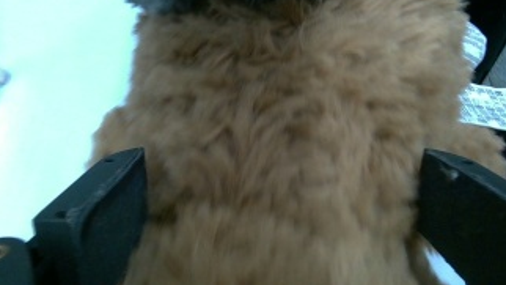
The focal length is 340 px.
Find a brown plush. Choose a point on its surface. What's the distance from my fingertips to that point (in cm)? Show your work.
Where the fingertips would meet: pixel (280, 166), depth ≈ 11.4 cm
Brown plush: pixel (289, 106), depth ≈ 10.0 cm
Forward = object depth - fingertip depth = 10.0 - 11.4 = -1.4 cm
Right of the fingertips ≈ 0.2 cm
Down from the fingertips ≈ -1.8 cm
Distance = √(forward² + right² + down²) = √((-1.4)² + 0.2² + (-1.8)²) = 2.3 cm
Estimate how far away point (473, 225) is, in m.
0.07
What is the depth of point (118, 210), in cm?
7.7
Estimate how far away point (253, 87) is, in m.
0.10
